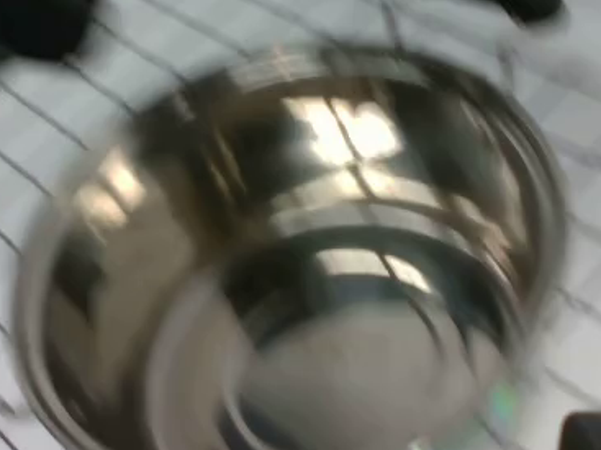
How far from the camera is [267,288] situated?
521mm

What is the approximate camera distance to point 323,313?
519 mm

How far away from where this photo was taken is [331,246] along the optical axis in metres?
0.516

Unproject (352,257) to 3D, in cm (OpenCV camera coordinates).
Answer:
(2.7, 1.7, 51.5)

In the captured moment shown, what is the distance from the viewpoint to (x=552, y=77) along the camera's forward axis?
0.588 metres

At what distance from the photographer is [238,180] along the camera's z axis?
50.0 centimetres

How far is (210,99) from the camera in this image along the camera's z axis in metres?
0.480

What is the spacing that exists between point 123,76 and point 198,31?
0.062 metres

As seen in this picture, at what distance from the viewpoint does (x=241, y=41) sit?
0.683 meters

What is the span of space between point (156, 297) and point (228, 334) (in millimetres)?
47

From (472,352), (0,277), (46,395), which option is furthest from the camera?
(0,277)

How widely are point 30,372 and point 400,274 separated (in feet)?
0.645

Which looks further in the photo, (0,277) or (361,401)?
(0,277)

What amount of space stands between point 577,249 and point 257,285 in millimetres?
168

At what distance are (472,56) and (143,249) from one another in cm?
24.7

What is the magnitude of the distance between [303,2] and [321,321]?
0.259m

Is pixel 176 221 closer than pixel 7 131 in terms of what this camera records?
Yes

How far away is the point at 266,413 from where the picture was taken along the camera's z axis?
0.504 meters

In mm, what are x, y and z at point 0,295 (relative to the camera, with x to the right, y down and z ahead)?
(-181, 43, 595)

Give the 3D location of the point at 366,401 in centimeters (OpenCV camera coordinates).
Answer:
(3.3, 8.8, 49.7)

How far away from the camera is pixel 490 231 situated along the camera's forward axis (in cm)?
47.4

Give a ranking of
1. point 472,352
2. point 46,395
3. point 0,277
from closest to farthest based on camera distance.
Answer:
point 46,395, point 472,352, point 0,277
